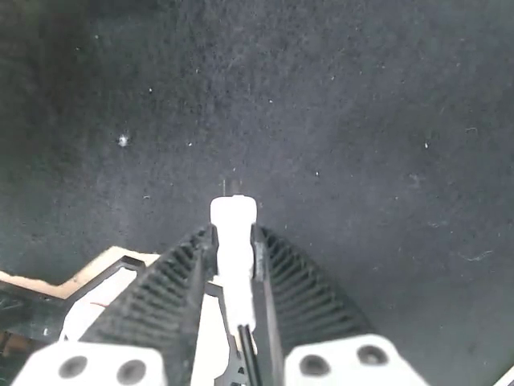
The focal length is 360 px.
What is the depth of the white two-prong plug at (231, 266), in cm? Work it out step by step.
Real span ~ 1.2 cm
Edges: (217, 266), (253, 266)
Apparent span = 253 - 217 = 36 px
Distance from the camera = focal length * real span / apparent span = 360 * 1.2 / 36 = 12.0 cm
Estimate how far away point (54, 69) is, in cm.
17.9
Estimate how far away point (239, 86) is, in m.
0.18
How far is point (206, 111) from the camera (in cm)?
18.6
